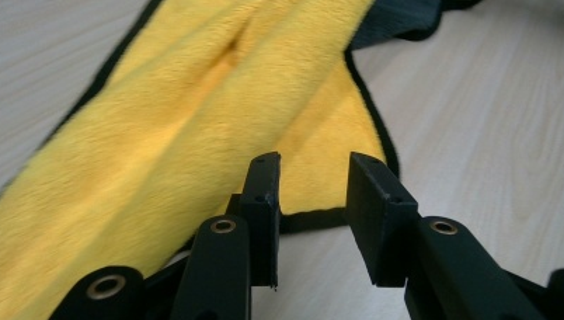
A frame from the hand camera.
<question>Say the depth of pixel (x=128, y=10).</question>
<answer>~24.2 centimetres</answer>
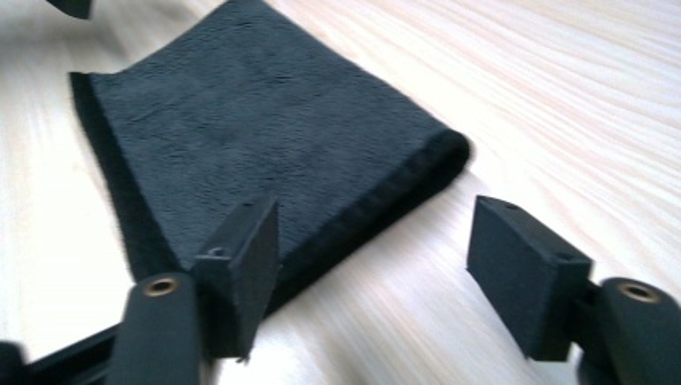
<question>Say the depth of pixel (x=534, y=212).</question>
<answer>~16.1 centimetres</answer>
